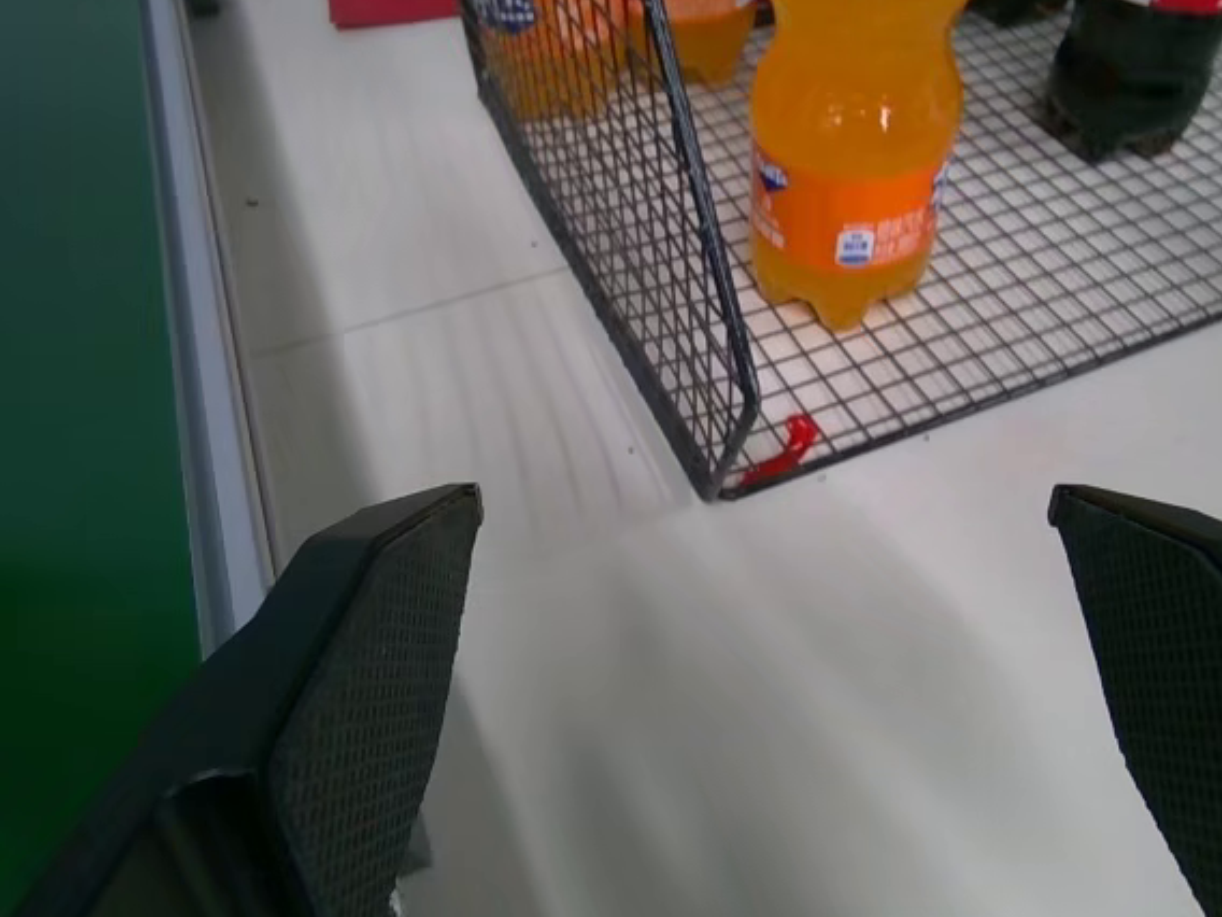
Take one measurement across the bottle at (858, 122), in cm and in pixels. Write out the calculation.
Physical size ~ 5.9 cm
Opposite edges: (750, 116), (957, 128)
Apparent size = sqrt((957 - 750)**2 + (128 - 116)**2) = 207 px
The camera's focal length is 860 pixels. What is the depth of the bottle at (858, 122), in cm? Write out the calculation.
Depth = focal length * physical size / apparent size = 860 * 5.9 / 207 = 24.5 cm
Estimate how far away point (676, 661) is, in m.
0.219
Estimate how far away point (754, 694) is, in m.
0.214
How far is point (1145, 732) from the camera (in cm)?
8.4
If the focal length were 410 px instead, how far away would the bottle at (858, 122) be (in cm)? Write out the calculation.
Depth = focal length * physical size / apparent size = 410 * 5.9 / 207 = 11.7 cm
